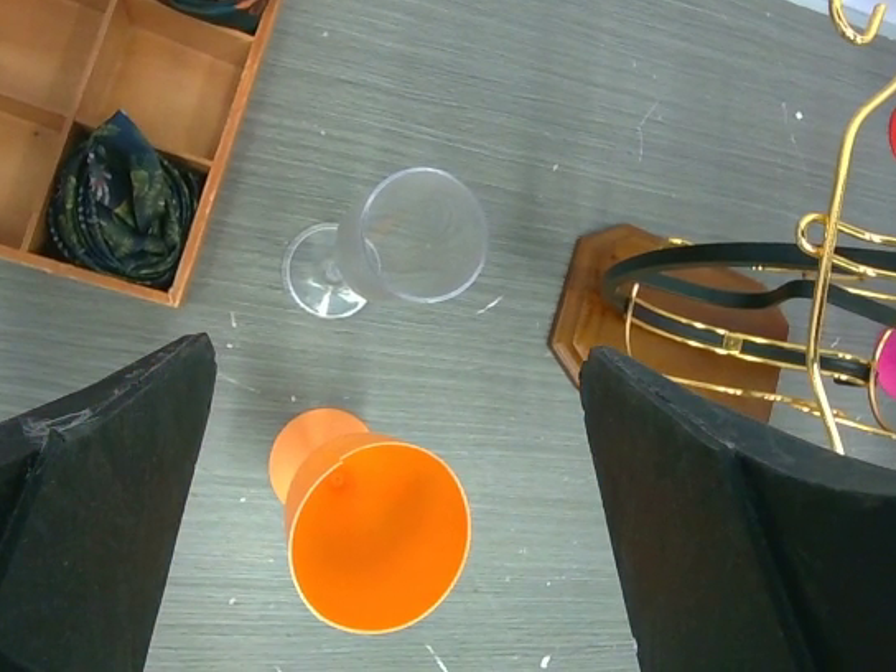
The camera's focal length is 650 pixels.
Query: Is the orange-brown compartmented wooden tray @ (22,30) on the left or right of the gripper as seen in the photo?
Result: left
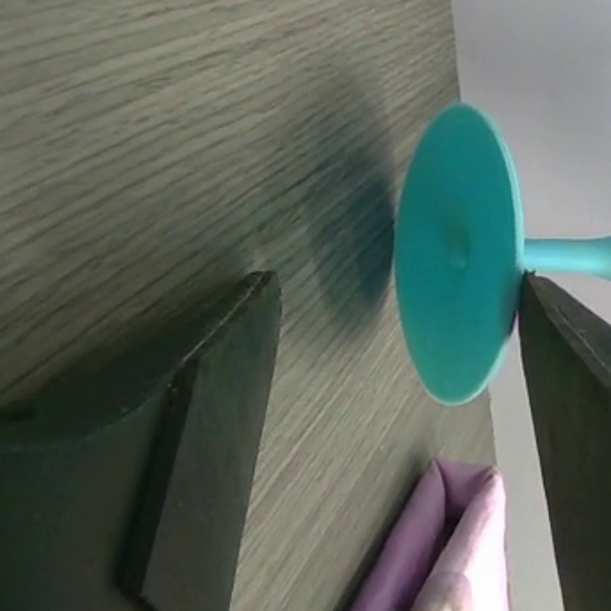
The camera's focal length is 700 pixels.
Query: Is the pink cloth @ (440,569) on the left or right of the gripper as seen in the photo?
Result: right
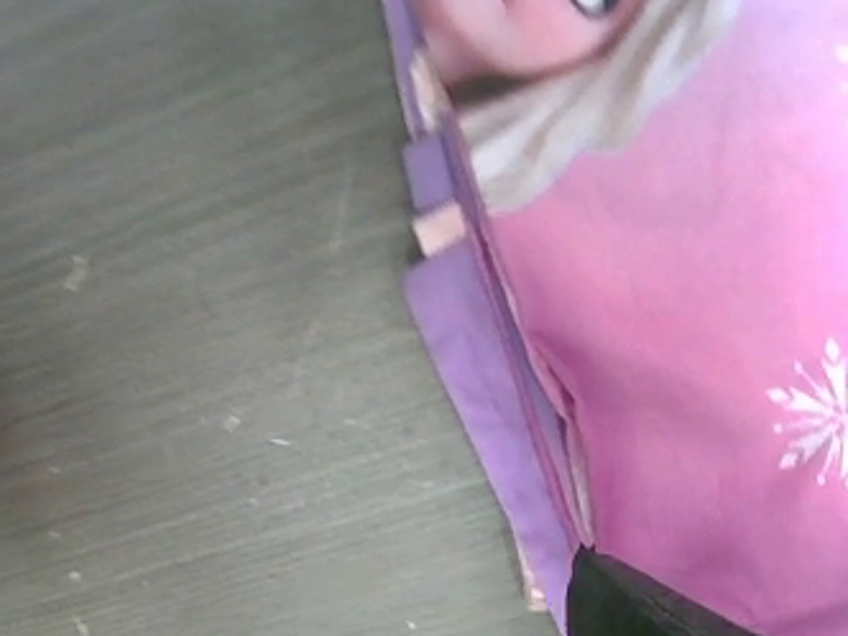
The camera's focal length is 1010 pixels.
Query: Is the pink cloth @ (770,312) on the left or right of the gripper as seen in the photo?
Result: right
